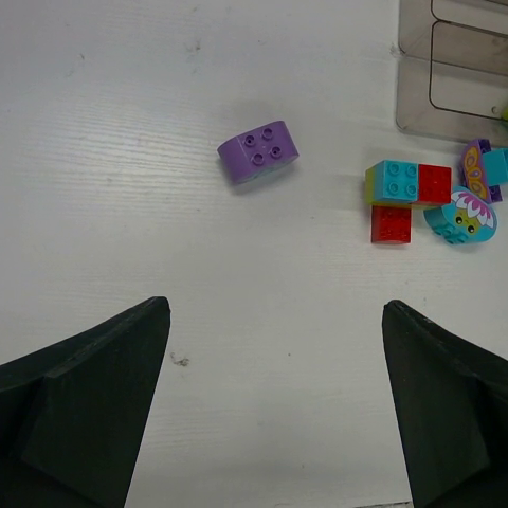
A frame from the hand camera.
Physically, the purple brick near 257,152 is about 5.9cm in length.
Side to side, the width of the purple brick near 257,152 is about 3.4cm.
